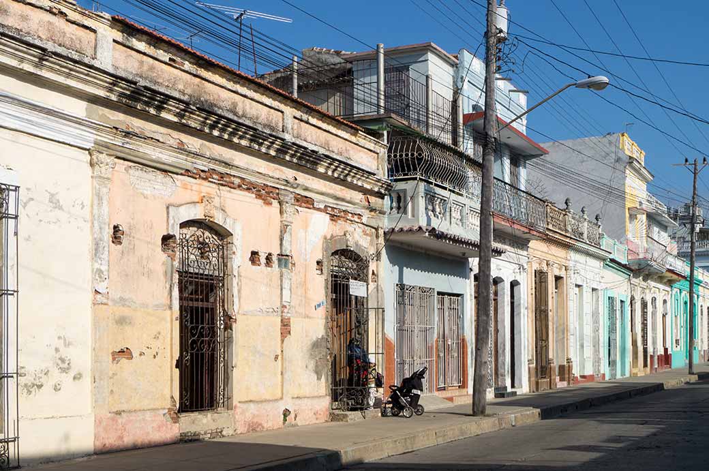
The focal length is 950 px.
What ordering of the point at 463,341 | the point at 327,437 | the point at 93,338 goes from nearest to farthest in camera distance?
the point at 93,338, the point at 327,437, the point at 463,341

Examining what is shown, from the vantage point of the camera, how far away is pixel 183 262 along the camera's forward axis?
13.2 meters

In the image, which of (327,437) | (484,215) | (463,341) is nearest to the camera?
(327,437)

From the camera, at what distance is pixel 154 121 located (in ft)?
41.0

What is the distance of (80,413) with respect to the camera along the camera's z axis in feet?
36.0

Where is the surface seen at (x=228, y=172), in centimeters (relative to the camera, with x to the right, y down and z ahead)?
(-185, -93, 1396)

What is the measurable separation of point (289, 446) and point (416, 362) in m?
7.88

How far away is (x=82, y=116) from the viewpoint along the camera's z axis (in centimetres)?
1126

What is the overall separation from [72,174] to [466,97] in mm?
15894

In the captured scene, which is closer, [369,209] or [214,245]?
[214,245]

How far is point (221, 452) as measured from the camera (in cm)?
1168

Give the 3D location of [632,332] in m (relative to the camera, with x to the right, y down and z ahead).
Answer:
(11.72, 4.07, 40.16)

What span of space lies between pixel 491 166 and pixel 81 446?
952 centimetres

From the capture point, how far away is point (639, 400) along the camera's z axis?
997 inches

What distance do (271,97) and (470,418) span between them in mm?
6808

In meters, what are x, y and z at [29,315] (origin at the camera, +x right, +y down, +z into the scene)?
(-3.54, 0.87, 10.41)

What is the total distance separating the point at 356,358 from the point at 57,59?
28.6ft

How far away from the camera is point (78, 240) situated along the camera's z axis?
1113 cm

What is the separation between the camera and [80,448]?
10.9m

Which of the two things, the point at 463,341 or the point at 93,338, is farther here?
the point at 463,341

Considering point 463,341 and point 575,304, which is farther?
point 575,304

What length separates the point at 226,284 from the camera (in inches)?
550

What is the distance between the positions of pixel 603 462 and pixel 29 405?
21.5 feet
